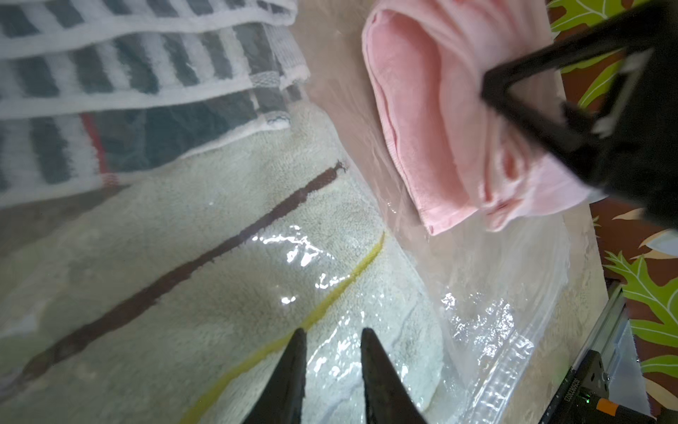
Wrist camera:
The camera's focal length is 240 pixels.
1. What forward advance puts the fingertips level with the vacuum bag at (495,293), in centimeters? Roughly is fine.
13
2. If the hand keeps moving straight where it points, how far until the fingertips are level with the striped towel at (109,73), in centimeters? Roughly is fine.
4
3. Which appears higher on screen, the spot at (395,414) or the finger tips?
the finger tips
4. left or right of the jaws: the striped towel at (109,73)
left
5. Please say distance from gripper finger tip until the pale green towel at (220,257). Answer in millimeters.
64
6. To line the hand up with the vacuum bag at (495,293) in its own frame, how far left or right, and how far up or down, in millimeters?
right: 176, down: 110
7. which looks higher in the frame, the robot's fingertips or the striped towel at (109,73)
the striped towel at (109,73)
